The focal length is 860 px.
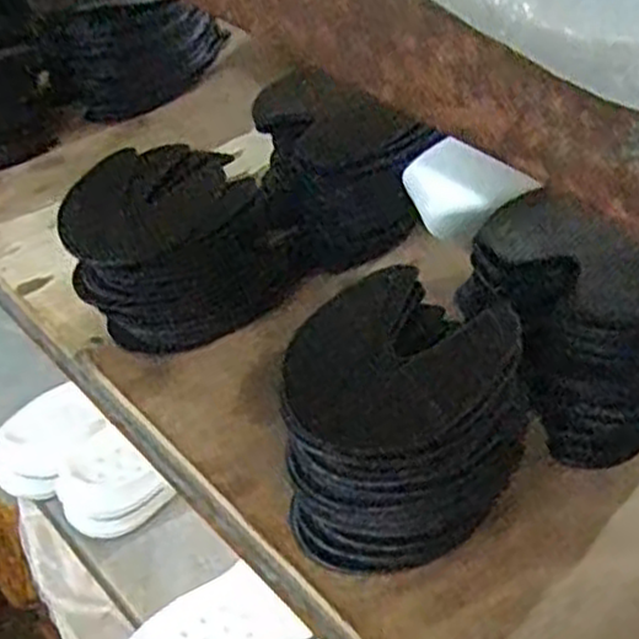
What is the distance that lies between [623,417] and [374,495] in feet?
0.482

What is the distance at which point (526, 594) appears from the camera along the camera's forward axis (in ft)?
1.325

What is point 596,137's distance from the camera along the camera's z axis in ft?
0.506

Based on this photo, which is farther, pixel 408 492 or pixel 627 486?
pixel 627 486

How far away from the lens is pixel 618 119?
149 mm

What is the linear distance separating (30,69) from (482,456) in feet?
1.665

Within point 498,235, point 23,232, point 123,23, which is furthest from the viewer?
point 123,23

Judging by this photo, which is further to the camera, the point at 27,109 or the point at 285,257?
the point at 27,109

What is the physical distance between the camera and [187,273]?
49.2 centimetres

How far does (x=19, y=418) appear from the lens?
0.940m

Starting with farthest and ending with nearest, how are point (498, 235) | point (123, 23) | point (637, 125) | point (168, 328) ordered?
point (123, 23)
point (168, 328)
point (498, 235)
point (637, 125)

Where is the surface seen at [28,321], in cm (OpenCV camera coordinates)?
(-18.8, 0.1, 55.7)

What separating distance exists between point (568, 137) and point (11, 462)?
85.0 centimetres

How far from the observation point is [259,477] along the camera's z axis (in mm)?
448

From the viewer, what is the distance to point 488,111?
172 millimetres

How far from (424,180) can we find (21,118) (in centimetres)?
41.3

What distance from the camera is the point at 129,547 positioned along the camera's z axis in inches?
36.12

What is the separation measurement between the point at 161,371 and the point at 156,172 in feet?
0.394

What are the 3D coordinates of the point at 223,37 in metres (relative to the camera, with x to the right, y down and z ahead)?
(-0.090, -0.263, 0.791)

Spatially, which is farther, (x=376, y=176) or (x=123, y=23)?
(x=123, y=23)

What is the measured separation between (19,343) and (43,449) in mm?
270

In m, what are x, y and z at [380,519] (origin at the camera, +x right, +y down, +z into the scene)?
(0.028, 0.091, 0.392)

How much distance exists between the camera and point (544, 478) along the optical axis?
45.0 centimetres
